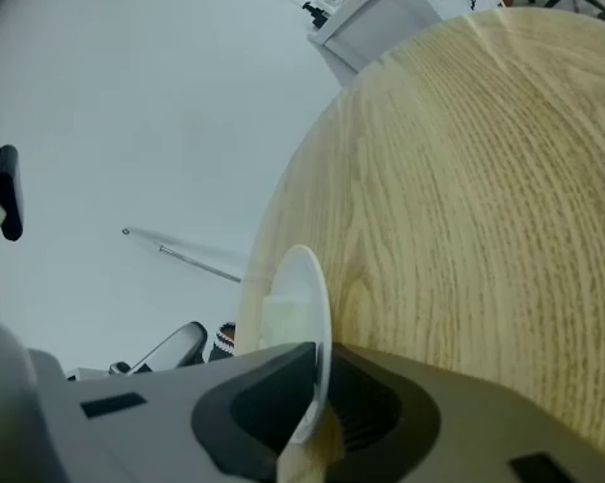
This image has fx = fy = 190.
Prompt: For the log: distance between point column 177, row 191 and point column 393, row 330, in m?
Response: About 0.779 m.

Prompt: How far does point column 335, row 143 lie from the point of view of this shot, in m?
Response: Approximately 0.215 m.

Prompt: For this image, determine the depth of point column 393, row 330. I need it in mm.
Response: 83 mm.

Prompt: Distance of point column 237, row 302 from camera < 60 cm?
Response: No.

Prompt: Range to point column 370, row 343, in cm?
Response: Point column 370, row 343 sits about 9.3 cm away.

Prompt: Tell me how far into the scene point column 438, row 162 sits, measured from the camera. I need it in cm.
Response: Somewhere near 8.7 cm.

